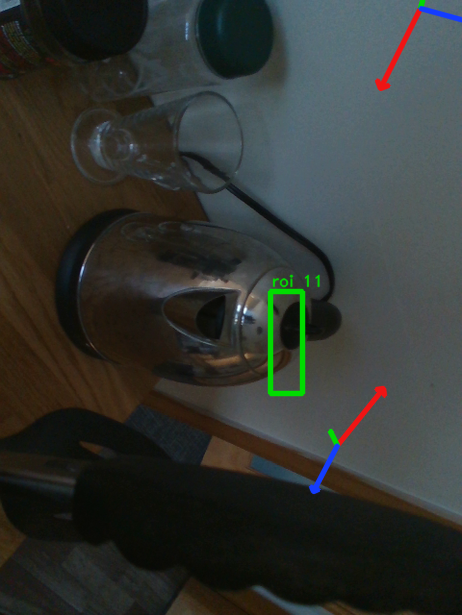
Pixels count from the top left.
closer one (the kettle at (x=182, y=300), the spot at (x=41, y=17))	The spot at (x=41, y=17).
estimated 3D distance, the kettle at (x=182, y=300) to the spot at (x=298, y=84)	18.2 centimeters.
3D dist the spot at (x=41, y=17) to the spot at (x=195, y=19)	9.4 centimeters.
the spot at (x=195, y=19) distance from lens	36.7 centimeters.
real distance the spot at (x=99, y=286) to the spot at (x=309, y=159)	20.2 centimeters.
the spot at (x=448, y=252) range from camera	45.4 centimeters.
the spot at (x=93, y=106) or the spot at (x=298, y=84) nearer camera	The spot at (x=298, y=84).
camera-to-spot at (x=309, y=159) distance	47.8 centimeters.
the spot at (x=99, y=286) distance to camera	48.5 centimeters.
